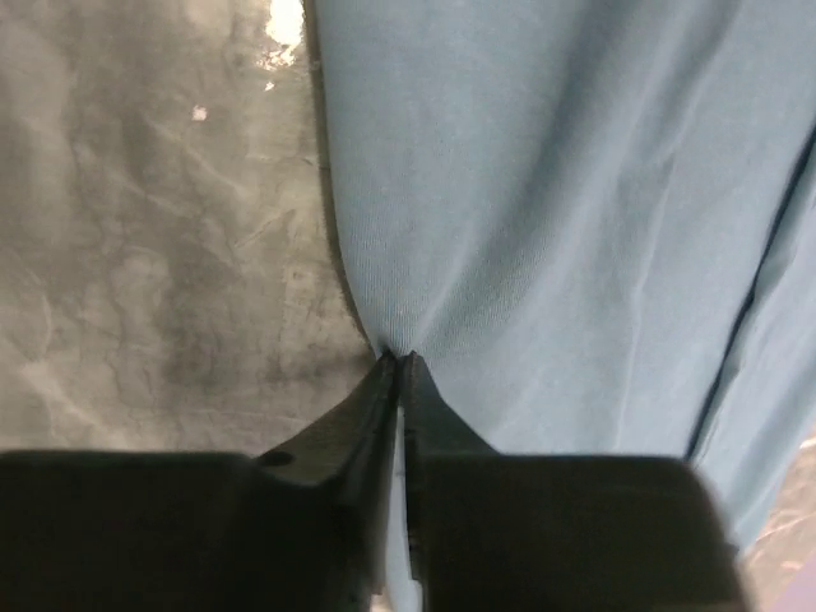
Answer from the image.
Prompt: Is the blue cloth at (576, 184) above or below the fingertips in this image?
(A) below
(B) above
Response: (B) above

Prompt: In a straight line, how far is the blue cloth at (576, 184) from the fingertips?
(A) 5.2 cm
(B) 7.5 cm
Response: (B) 7.5 cm

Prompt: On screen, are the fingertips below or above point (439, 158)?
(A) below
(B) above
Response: (A) below

